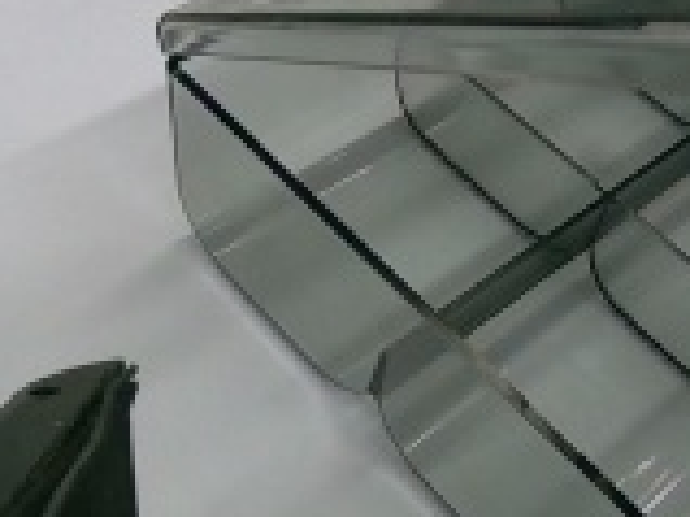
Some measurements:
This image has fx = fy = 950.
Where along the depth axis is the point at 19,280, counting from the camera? 0.19 meters.
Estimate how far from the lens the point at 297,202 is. 0.16 meters.
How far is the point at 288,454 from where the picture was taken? 0.18 meters.
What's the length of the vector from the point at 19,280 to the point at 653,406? 0.13 meters.
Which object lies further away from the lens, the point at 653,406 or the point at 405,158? The point at 405,158.
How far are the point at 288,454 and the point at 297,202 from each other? 0.05 meters.
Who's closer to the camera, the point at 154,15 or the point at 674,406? The point at 674,406.
